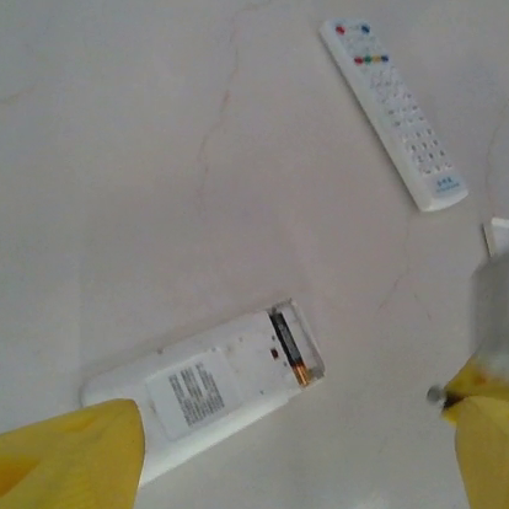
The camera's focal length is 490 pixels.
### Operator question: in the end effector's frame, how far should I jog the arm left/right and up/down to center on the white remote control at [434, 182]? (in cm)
right: 10.6 centimeters and down: 4.7 centimeters

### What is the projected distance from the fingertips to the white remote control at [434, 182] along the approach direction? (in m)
0.285 meters

